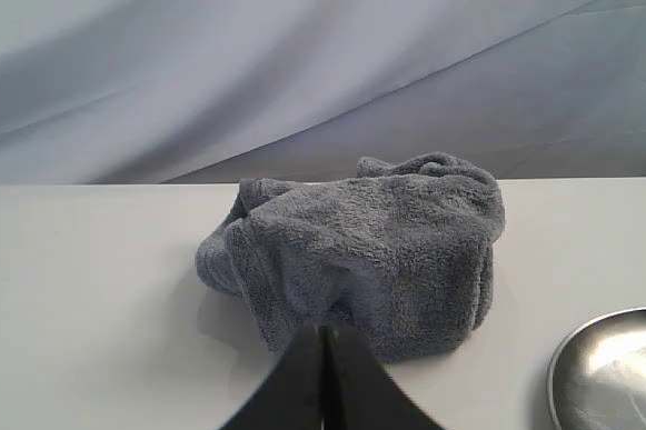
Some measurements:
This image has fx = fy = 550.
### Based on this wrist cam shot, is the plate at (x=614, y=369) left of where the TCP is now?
No.

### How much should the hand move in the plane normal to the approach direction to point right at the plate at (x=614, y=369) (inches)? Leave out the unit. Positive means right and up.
[7.9, -5.6]

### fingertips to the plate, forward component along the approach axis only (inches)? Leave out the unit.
8.7

